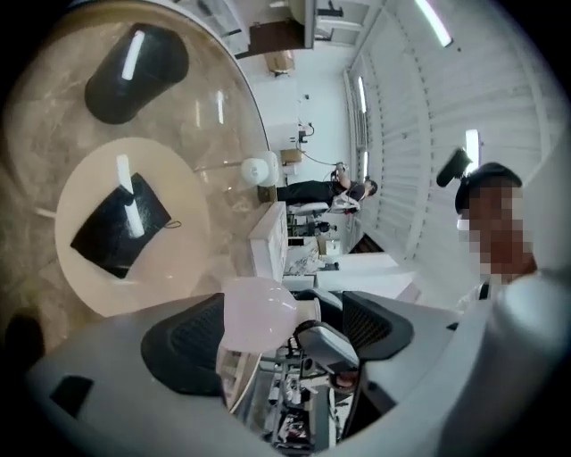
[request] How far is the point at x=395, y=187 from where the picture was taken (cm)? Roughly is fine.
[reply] 272 centimetres.
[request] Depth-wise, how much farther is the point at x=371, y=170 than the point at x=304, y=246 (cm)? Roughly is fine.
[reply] 153 centimetres.
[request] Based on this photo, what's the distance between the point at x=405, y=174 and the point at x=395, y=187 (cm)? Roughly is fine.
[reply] 47 centimetres.
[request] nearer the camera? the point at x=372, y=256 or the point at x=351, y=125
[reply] The point at x=372, y=256.
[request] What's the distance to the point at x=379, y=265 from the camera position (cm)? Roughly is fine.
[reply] 270 centimetres.
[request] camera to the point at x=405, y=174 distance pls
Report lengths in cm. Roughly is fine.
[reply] 230 centimetres.
